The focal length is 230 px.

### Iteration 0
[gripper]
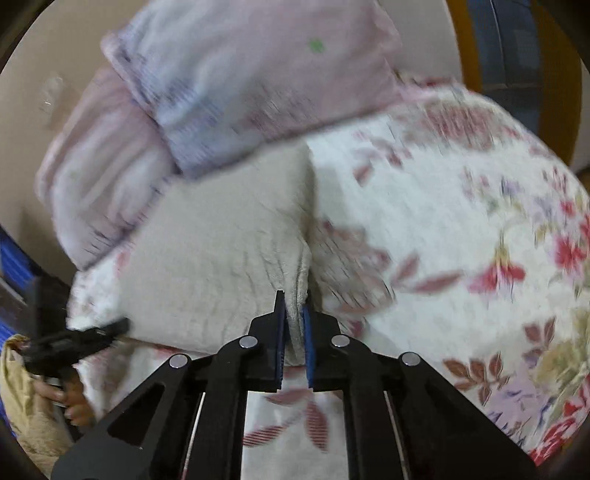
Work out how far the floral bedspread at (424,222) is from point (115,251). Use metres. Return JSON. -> {"result_m": 0.584}
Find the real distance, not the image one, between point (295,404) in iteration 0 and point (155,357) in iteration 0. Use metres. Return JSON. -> {"result_m": 0.168}
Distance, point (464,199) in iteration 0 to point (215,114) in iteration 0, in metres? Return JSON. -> {"result_m": 0.339}

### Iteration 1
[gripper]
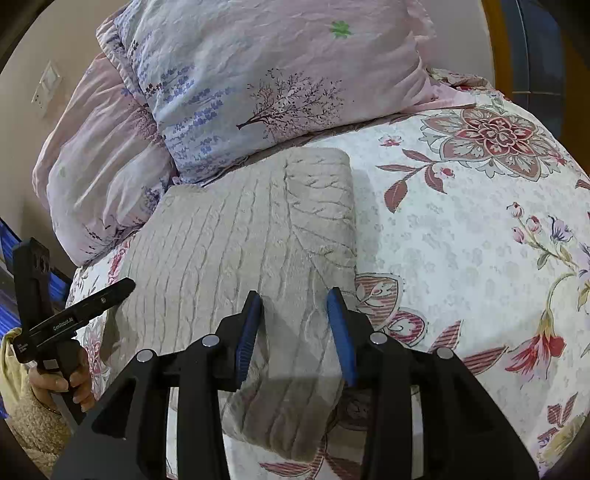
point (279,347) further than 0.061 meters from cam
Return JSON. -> {"result": true}

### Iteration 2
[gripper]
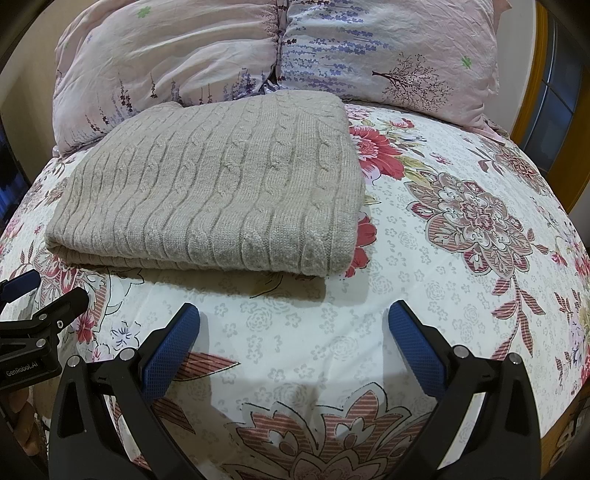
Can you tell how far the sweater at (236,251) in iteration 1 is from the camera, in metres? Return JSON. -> {"result_m": 0.152}
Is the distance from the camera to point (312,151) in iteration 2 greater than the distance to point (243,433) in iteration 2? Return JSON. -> {"result": true}
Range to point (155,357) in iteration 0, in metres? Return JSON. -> {"result_m": 0.191}
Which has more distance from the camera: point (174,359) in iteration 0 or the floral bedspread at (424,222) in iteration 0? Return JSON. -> {"result": "floral bedspread at (424,222) in iteration 0"}
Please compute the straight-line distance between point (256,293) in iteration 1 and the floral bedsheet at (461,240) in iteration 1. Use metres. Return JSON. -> {"result_m": 0.142}
